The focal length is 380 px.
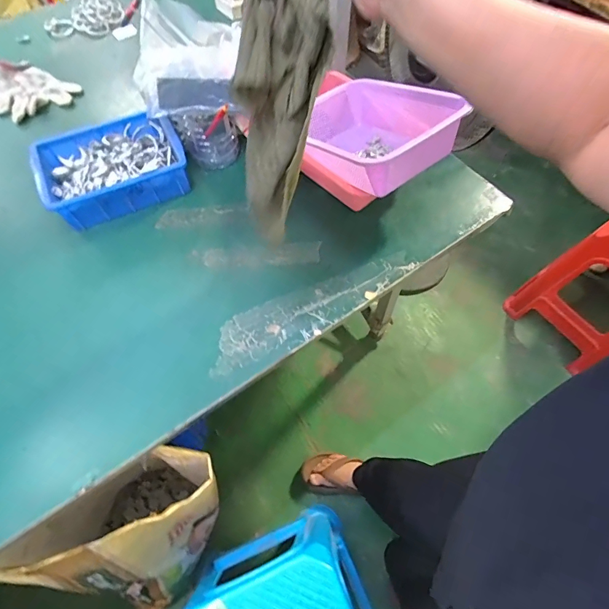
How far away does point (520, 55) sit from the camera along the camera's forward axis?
29.7 centimetres

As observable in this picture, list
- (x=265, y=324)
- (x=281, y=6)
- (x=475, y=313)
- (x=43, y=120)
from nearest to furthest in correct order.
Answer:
(x=281, y=6)
(x=265, y=324)
(x=43, y=120)
(x=475, y=313)

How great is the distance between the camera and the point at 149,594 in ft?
2.88

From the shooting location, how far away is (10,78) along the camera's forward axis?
2.894 ft

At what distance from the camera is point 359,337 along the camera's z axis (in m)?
1.34

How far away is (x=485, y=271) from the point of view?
155.8 cm

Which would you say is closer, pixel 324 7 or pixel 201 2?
pixel 324 7

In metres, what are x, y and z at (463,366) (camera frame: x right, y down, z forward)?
(0.560, 0.219, 1.302)

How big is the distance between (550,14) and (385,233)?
420 millimetres

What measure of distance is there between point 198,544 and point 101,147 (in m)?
0.87

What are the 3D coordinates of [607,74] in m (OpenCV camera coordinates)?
(0.227, -0.171, 0.280)

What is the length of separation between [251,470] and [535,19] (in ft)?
3.87

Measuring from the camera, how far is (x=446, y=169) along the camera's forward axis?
73.4cm

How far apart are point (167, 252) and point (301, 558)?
588mm

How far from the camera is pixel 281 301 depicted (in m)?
0.64

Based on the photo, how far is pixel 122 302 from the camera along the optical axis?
664 mm

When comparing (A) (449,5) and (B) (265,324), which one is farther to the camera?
(B) (265,324)

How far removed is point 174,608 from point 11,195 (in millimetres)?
1065

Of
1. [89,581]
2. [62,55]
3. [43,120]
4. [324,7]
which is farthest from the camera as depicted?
[62,55]

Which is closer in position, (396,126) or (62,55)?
(396,126)

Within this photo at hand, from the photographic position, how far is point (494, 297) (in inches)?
62.76

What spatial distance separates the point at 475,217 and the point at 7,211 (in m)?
0.91

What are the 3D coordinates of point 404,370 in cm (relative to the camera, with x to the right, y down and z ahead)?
(35.0, 23.2, 129.8)
